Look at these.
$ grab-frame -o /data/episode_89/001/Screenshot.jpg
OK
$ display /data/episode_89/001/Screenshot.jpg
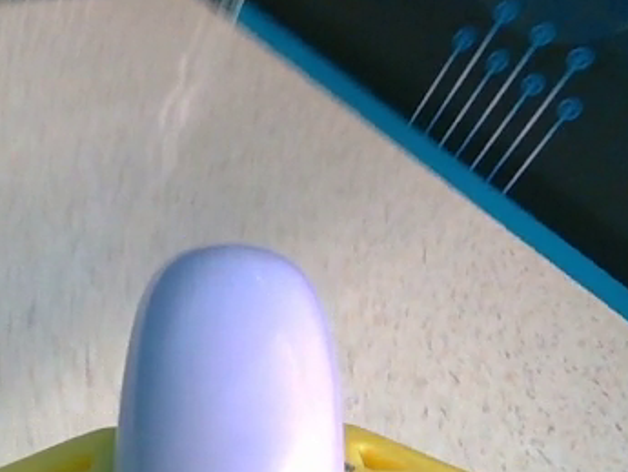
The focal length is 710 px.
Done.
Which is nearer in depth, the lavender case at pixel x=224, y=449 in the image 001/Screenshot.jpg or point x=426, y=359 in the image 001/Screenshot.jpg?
lavender case at pixel x=224, y=449 in the image 001/Screenshot.jpg
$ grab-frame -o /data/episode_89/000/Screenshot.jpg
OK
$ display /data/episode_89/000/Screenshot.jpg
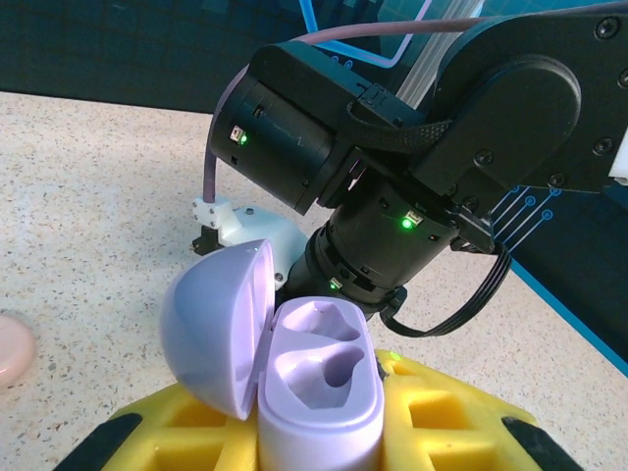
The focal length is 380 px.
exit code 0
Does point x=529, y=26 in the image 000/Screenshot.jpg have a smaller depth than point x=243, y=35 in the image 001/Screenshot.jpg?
yes
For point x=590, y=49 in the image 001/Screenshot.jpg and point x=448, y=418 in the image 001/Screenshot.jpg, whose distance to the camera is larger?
point x=590, y=49 in the image 001/Screenshot.jpg
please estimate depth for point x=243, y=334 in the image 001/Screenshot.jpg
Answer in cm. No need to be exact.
6
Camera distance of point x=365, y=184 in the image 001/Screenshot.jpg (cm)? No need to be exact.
58
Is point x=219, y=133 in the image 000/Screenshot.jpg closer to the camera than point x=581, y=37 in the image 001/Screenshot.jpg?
yes
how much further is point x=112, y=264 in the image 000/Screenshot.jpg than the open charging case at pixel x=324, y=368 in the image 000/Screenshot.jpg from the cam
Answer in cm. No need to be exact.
25
